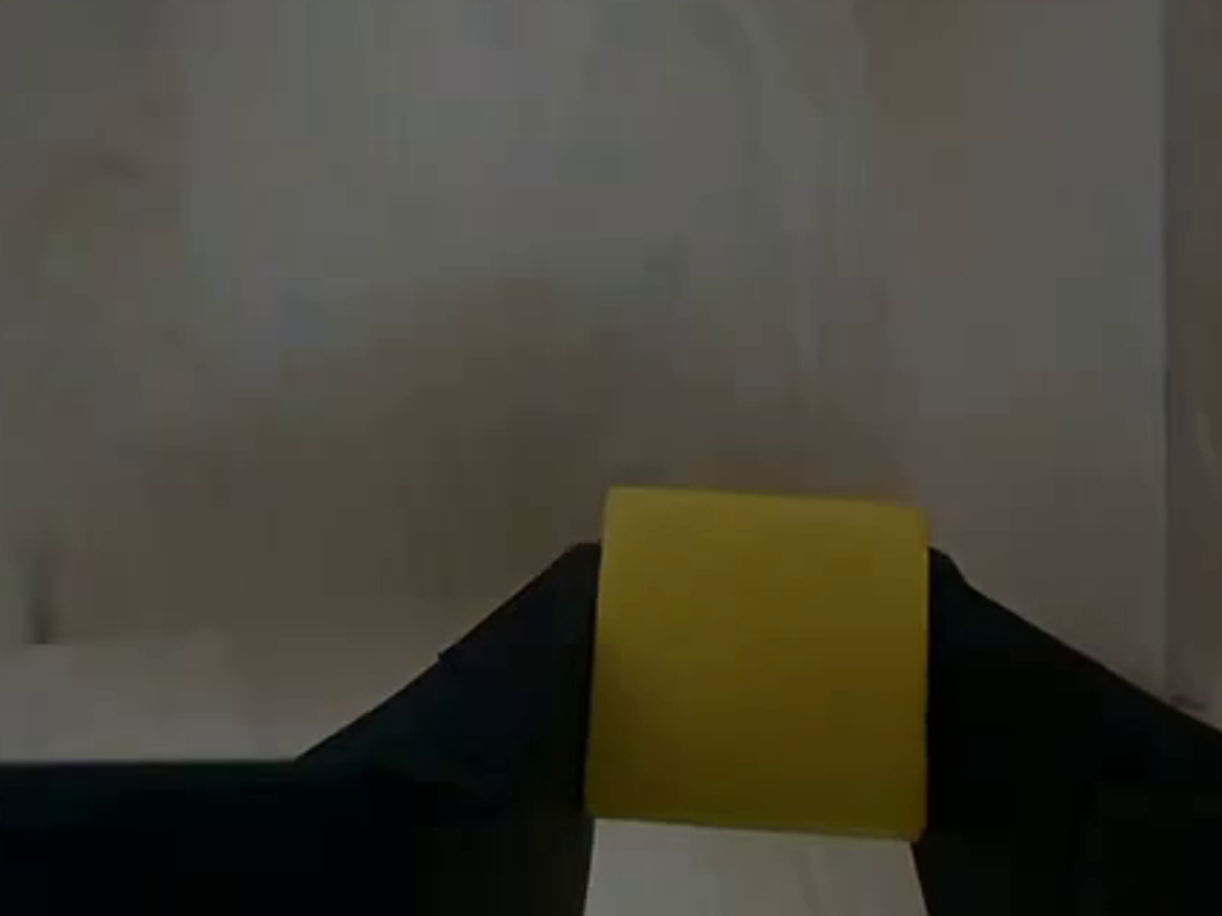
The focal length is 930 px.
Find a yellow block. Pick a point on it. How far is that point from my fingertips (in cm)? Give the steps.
Where the fingertips would meet: pixel (741, 587), depth ≈ 10.9 cm
Yellow block: pixel (762, 651), depth ≈ 8.1 cm
Forward = object depth - fingertip depth = 8.1 - 10.9 = -2.8 cm
Right of the fingertips ≈ -0.1 cm
Down from the fingertips ≈ 0.1 cm
Total distance = √(forward² + right² + down²) = √((-2.8)² + (-0.1)² + 0.1²) = 2.8 cm
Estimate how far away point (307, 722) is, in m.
0.118
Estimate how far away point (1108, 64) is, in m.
0.125
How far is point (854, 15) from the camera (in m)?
0.120
